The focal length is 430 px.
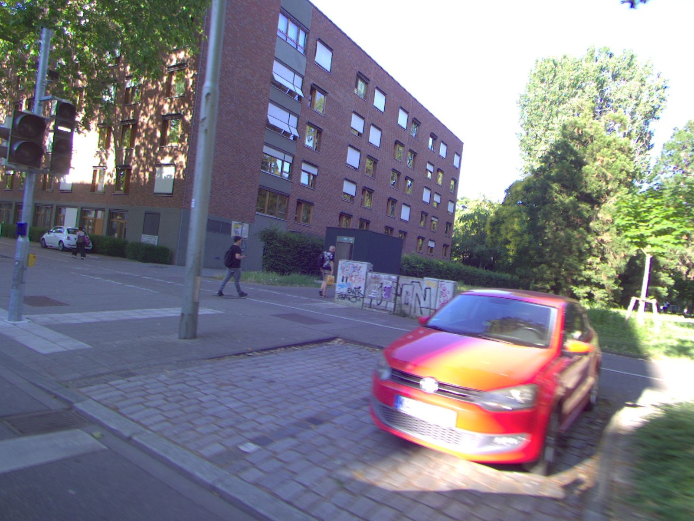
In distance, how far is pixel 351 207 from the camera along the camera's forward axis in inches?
1615

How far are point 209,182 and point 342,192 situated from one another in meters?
33.0

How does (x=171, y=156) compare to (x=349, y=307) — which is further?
(x=171, y=156)

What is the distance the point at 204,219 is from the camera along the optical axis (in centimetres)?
708

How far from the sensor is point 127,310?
9.19 meters

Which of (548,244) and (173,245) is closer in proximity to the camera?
(173,245)

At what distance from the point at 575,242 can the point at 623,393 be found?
25743 mm

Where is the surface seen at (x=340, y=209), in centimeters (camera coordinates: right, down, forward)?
(-54, -454, 3962)

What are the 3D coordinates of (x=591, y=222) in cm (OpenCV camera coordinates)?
(1807, -271, 3051)

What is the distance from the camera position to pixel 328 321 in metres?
10.5

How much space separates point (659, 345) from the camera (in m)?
10.7

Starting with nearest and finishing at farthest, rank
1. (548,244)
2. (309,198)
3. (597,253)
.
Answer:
(597,253) < (548,244) < (309,198)

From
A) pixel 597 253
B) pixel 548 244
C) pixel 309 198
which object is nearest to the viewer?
pixel 597 253

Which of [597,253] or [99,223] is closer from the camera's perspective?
[597,253]

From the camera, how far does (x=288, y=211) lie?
3422 cm

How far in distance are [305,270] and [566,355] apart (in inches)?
814

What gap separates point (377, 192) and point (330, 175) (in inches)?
309

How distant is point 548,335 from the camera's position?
458 cm

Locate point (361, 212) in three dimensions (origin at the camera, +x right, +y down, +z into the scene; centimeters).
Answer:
(149, -457, 4243)

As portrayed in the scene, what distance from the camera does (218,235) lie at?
1146 inches

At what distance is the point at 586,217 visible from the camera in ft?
98.5

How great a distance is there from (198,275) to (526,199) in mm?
33337

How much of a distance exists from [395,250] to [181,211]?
13280mm
